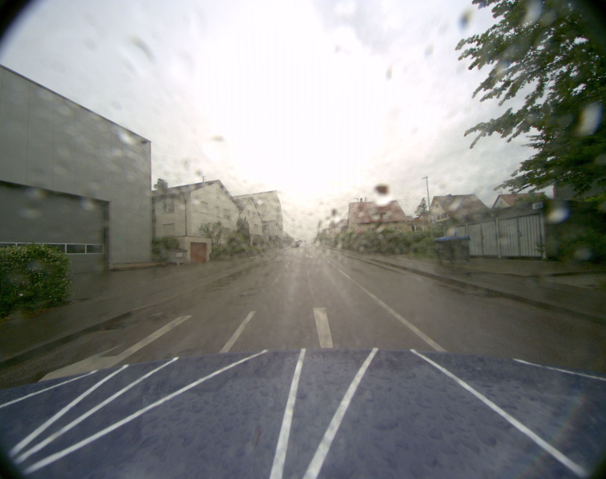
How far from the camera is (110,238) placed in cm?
1515

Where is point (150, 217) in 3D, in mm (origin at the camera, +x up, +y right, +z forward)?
(2087, -13056, 18110)

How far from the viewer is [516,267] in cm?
825

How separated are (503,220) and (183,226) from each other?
90.8 ft

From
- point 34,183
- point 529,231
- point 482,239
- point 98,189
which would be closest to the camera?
point 529,231

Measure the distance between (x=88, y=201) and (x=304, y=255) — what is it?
56.9 feet

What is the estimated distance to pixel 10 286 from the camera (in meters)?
4.78

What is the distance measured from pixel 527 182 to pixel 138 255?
22921 mm

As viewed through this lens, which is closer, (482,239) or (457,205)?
(482,239)

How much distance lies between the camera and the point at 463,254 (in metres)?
9.72

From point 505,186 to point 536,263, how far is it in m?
3.86

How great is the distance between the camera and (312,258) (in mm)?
20098

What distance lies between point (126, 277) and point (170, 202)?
666 inches

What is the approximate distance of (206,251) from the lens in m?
23.4

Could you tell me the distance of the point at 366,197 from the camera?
49.3m

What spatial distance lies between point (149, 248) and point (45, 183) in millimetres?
7111

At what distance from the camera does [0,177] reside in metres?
10.7

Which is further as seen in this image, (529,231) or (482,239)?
(482,239)

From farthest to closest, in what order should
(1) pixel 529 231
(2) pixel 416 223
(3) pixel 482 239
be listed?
(2) pixel 416 223 > (3) pixel 482 239 > (1) pixel 529 231

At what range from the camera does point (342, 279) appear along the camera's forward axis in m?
8.91

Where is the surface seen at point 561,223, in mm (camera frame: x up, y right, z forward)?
(699, 9640, 7965)

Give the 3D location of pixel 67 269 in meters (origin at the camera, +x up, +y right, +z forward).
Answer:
(-0.74, -6.33, 5.70)

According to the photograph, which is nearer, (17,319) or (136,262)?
(17,319)
